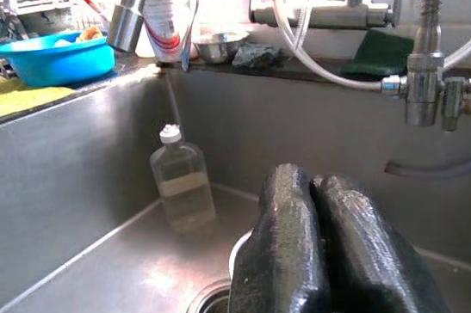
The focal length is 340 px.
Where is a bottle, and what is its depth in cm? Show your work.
Location: (178, 166)
Edge pixels: (168, 124), (195, 233)
Span in the image = sqrt((195 - 168)^2 + (233 - 124)^2) = 112 px
True span ≈ 17.5 cm
Distance from the camera = focal length * true span / span in the image = 340 * 17.5 / 112 = 53.1 cm
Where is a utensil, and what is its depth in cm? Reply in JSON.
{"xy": [217, 49], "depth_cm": 49.9}
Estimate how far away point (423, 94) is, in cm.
24.6
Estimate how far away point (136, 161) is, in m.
0.552
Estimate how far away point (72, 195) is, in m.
0.478
